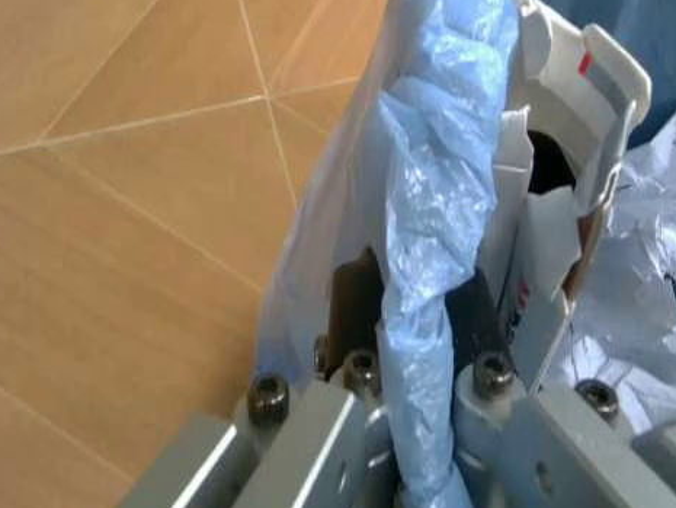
Prompt: Let me know the depth of the spot at pixel [352, 28].
Response: Roughly 538 mm.

Prompt: Report the depth value at the spot at pixel [320, 34].
Response: Roughly 528 mm.

Prompt: Need depth of the spot at pixel [279, 495] from the camera.
Response: Roughly 68 mm.

Prompt: From where this photo was taken, how far away is the spot at pixel [282, 454]?
Response: Roughly 74 mm.

Prompt: Please compare the spot at pixel [199, 79] and the spot at pixel [153, 272] and say which is nearer to the camera.
Response: The spot at pixel [153, 272].

